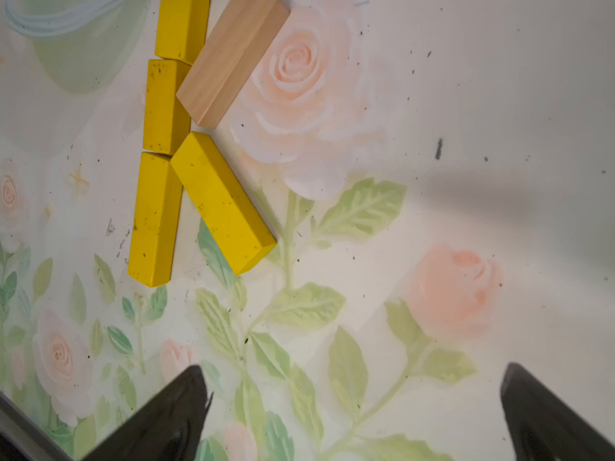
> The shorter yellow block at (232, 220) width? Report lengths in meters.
0.03 m
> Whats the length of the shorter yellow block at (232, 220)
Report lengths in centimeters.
9 cm
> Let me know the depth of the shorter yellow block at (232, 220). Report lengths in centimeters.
19 cm
